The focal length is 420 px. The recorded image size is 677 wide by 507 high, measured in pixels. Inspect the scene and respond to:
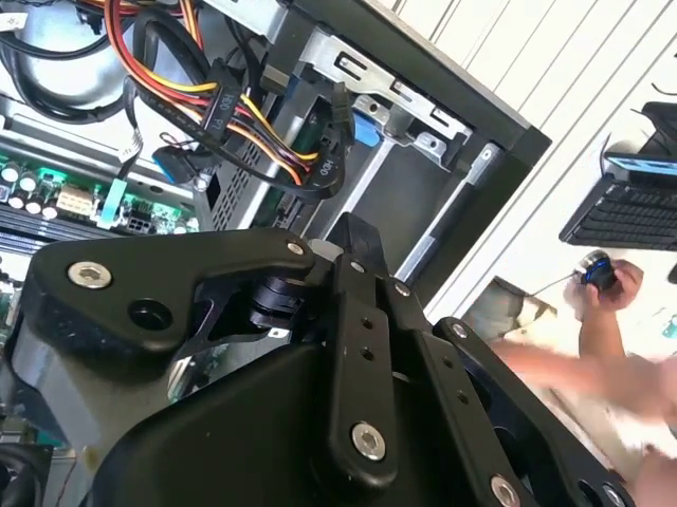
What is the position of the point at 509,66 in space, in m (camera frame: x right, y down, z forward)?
(0.149, -0.163, 0.361)

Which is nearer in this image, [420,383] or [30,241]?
[420,383]

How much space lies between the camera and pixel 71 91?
0.856ft

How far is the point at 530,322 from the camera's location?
814 mm

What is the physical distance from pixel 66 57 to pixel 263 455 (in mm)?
257

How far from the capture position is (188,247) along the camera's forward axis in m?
0.090

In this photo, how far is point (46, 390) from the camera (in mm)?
67

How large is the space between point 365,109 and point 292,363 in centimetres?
11.7

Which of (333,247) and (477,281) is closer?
(333,247)

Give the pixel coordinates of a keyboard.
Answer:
(624, 217)

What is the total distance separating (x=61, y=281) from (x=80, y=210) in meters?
0.251

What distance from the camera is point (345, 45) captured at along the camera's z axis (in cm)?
14.0

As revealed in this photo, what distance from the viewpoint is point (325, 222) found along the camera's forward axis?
0.203 metres

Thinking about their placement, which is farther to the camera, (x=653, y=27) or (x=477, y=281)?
(x=477, y=281)

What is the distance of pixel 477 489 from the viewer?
0.063 metres

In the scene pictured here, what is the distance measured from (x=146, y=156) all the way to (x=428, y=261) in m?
0.217

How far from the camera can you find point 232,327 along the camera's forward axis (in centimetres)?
10.7

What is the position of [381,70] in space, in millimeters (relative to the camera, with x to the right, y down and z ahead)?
(16, -66, 149)
